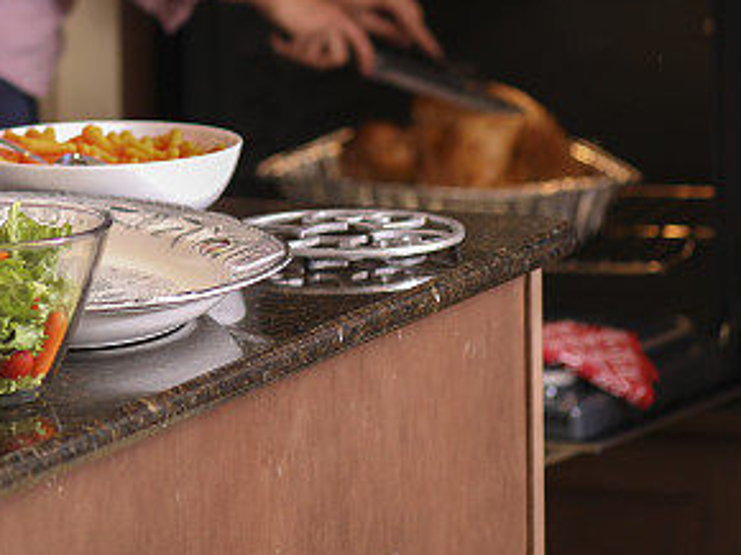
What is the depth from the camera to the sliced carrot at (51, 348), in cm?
338.1
